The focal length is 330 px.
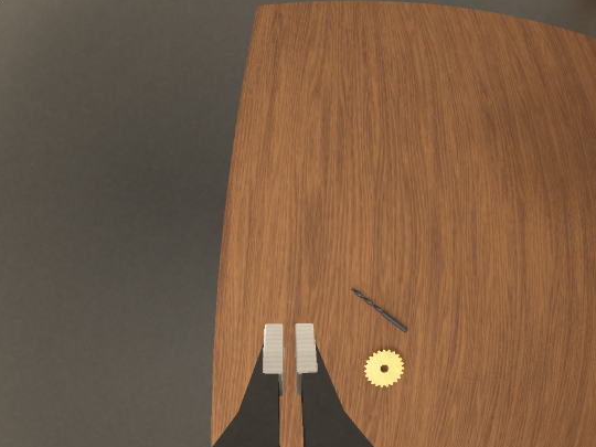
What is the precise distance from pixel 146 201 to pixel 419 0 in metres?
1.529

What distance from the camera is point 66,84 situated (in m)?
1.450

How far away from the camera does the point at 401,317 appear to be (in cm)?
33.9

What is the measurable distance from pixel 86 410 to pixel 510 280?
1599 mm

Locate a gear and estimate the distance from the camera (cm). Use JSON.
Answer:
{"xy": [381, 360], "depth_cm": 32.6}

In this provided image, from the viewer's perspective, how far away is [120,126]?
1.302 metres

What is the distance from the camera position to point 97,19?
1541 mm

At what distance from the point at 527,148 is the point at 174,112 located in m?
1.292

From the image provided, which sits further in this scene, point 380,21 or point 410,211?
point 380,21

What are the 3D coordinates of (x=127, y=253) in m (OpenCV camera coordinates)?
(-0.677, 0.125, 1.173)

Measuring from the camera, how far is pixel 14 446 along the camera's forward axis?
3.552ft

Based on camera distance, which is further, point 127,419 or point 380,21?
point 127,419

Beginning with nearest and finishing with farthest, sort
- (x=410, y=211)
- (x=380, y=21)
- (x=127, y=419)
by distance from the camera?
(x=410, y=211) → (x=380, y=21) → (x=127, y=419)

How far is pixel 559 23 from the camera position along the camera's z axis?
3.575 ft

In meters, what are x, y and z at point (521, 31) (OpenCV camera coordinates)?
(0.370, -0.310, 0.380)

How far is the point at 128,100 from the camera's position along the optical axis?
4.350ft

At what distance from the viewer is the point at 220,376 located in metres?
0.354

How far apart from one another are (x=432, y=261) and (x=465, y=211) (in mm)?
72
